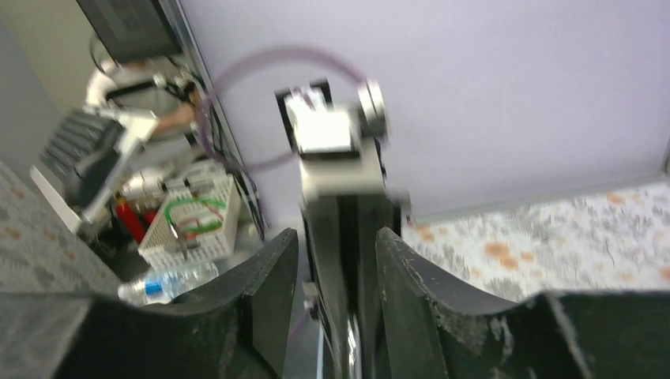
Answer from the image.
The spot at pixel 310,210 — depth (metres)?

0.23 metres.

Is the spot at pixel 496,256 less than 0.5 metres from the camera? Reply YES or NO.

NO.

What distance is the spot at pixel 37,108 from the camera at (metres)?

Approximately 2.06 metres.

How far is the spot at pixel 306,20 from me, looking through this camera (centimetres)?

The depth is 67 centimetres.

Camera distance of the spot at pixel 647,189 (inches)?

Roughly 29 inches from the viewpoint.

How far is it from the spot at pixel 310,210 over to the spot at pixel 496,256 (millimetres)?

Around 549 millimetres, point to point.

